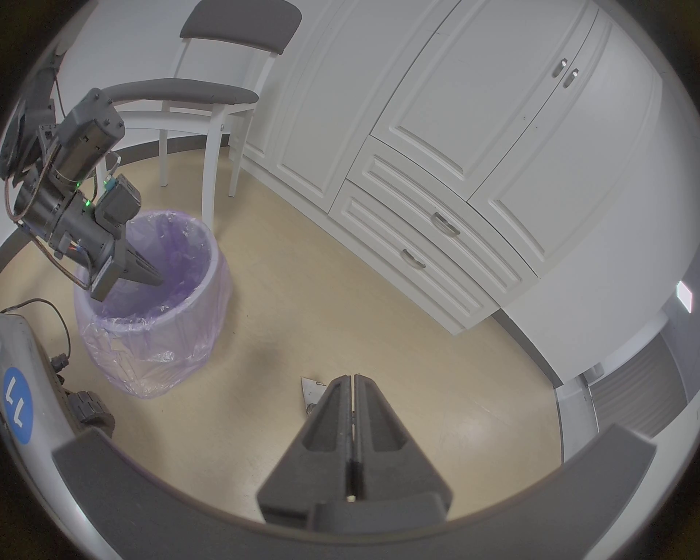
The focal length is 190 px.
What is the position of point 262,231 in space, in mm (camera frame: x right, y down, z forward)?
(-336, -188, 668)

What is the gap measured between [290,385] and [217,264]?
311mm

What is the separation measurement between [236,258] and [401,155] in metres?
0.631

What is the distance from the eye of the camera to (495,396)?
68.3 centimetres

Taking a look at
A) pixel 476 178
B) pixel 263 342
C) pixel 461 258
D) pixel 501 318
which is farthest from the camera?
pixel 501 318

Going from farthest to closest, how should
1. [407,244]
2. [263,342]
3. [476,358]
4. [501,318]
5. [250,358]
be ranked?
[501,318]
[476,358]
[407,244]
[263,342]
[250,358]

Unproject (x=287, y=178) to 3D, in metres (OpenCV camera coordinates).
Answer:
(-0.297, -0.476, 0.794)

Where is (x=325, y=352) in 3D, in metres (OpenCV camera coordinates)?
(-0.068, 0.194, 0.488)

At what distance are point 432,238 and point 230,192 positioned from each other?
2.797 feet

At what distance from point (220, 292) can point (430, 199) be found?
2.091 ft

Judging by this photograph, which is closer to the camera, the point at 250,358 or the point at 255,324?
the point at 250,358

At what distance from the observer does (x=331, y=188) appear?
0.726 meters

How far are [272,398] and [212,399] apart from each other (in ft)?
0.430

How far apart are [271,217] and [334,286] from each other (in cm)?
40.8

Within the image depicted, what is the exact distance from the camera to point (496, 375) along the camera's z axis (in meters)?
0.783

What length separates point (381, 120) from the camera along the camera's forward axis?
1.677ft

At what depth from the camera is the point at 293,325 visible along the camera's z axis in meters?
0.497

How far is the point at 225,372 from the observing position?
33.9cm

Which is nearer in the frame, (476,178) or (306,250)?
(476,178)

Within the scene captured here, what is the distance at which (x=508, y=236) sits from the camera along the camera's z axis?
20.06 inches

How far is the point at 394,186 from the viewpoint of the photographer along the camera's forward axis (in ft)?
1.998

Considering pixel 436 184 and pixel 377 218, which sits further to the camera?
pixel 377 218

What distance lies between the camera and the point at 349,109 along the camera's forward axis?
0.532 m
